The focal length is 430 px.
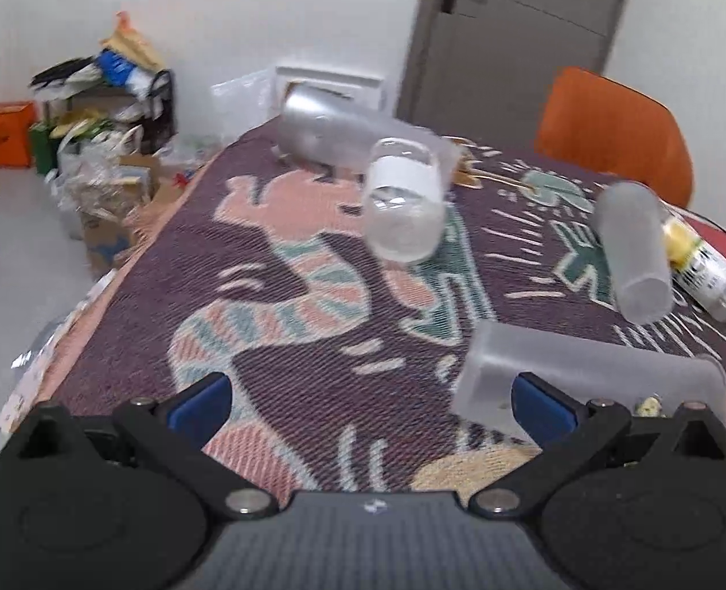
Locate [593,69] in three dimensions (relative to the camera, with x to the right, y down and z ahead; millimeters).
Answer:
(1037, -1010, 1523)

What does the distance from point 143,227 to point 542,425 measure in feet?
1.131

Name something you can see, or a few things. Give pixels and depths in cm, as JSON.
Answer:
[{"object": "silver cylinder", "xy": [321, 127], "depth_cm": 40.4}, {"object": "yellow-labelled bottle", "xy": [705, 265], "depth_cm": 35.4}, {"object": "white label", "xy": [404, 175], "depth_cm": 31.6}, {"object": "orange chair", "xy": [613, 133], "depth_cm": 83.6}, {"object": "table", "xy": [109, 288], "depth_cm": 27.1}]

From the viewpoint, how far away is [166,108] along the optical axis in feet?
5.264

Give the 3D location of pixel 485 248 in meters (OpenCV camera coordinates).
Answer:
(0.111, -0.042, 0.375)

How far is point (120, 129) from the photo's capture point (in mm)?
1388

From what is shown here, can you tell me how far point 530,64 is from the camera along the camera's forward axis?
154.1 centimetres

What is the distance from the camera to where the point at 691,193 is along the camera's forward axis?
2.628 feet

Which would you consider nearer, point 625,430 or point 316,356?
point 625,430

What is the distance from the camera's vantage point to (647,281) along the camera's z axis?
30.2 cm

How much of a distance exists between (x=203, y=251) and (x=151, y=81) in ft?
5.154

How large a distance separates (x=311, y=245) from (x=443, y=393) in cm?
15.7

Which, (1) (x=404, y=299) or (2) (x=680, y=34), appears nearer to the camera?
(1) (x=404, y=299)

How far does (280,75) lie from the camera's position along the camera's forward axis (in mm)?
1596

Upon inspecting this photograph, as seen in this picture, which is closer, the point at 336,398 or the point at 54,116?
the point at 336,398

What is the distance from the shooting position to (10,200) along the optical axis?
147.6cm

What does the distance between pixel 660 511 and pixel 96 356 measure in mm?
271

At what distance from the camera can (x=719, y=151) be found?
2.956 ft
